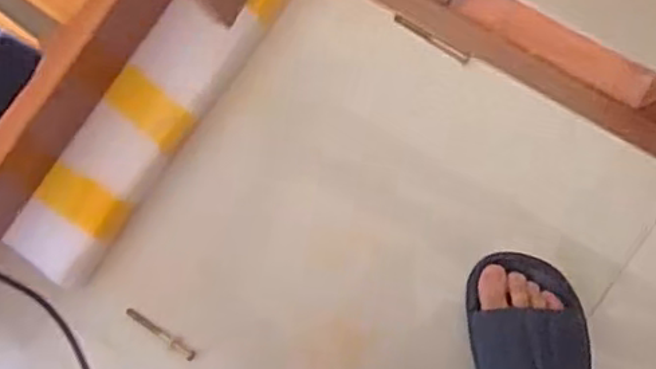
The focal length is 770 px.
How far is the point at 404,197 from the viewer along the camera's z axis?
3.892ft

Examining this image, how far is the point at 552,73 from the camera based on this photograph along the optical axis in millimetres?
465

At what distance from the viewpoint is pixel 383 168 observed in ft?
3.88

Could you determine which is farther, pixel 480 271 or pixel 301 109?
pixel 301 109

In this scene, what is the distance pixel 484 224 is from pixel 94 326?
584 mm

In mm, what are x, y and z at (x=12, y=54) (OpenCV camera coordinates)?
(-149, -61, 363)

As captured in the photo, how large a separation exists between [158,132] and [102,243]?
137 millimetres

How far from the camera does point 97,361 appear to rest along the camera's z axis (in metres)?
0.86

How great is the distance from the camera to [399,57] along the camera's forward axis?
1130 millimetres

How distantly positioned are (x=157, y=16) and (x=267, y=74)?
33.3 cm

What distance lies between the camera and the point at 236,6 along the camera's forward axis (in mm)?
759

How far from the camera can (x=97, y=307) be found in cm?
87.8

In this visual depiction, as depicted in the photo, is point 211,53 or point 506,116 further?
point 506,116

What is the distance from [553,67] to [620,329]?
1.567ft

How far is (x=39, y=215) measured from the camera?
2.617ft

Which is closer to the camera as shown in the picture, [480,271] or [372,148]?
[480,271]

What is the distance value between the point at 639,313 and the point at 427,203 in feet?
1.32

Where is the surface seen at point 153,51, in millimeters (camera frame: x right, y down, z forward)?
(-182, -137, 808)

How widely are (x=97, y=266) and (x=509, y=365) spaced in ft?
1.49

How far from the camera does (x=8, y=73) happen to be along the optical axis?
36.5 centimetres

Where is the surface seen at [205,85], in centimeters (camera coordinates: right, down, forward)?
(-12.8, -10.3, 81.0)
